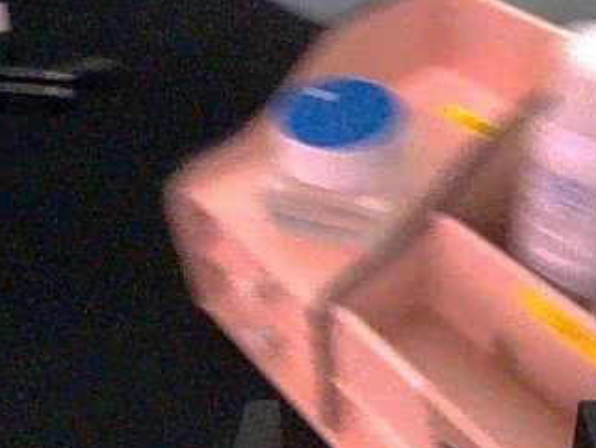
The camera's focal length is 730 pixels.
The surface at (x=177, y=95) is at a depth of fifty-eight centimetres.
The 3D distance between the surface at (x=177, y=95) and the box at (x=420, y=305) comes to thirty-two centimetres.
The distance from the camera to the surface at (x=338, y=285) is twenty-nine centimetres.
Looking through the camera, the box at (x=420, y=305) is about thirty-three centimetres away.
In this image, the depth of the surface at (x=346, y=322) is roughly twenty-eight centimetres.
The surface at (x=526, y=125) sits thirty-one centimetres from the camera.
The surface at (x=75, y=434) appears at a camera distance of thirty-seven centimetres.
